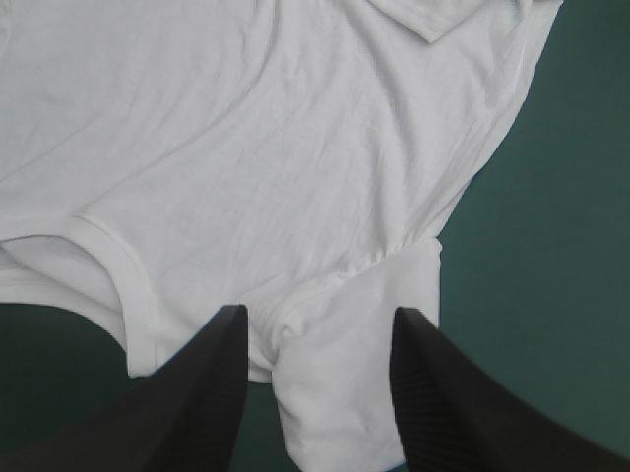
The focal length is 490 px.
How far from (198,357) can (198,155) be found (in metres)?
0.310

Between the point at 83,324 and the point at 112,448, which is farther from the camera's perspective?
the point at 83,324

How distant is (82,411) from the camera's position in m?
0.343

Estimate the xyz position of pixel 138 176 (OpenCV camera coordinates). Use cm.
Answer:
(-13.9, -2.9, 38.5)

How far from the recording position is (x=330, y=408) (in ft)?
1.067

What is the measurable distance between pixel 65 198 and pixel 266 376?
0.693 ft

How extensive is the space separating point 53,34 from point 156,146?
0.149m

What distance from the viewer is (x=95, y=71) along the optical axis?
16.43 inches

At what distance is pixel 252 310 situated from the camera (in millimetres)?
348

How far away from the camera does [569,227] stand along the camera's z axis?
0.344 m

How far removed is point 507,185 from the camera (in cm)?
35.6

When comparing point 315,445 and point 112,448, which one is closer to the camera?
point 112,448

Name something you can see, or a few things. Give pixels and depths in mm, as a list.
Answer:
- T-shirt (247, 129): 387 mm

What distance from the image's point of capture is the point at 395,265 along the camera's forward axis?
34.8 centimetres

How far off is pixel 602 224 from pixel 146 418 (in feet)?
1.156

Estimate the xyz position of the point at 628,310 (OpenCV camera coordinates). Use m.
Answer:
(0.209, 0.065, 0.326)

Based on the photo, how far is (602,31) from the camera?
0.382 m
